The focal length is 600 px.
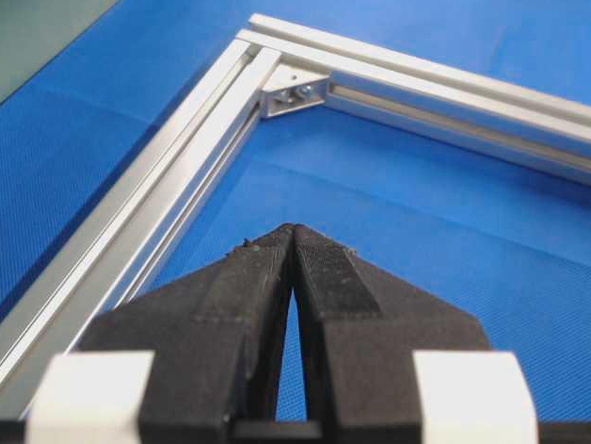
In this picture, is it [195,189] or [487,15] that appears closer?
[195,189]

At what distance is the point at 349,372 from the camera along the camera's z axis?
68 millimetres

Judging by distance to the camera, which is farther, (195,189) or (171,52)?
(171,52)

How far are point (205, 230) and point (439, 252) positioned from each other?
112 millimetres

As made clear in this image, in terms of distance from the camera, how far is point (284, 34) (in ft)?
1.171

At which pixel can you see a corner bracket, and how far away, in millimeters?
[295,94], 339 millimeters

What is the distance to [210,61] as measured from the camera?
0.374 m

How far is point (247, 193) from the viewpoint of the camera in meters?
0.303

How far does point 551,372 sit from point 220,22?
0.970ft

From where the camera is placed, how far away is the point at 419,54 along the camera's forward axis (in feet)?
1.309

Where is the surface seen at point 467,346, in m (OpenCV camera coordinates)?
(0.021, 0.015, 0.072)

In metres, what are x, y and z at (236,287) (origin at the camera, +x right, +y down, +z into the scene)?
(-0.009, 0.010, 0.095)

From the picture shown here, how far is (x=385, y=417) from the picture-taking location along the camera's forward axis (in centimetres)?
6.3

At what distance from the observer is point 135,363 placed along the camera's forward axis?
68 millimetres

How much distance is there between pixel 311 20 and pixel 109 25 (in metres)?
0.136

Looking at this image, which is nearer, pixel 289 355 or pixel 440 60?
pixel 289 355

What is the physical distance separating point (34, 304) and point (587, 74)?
1.203 ft

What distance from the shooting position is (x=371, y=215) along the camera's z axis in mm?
300
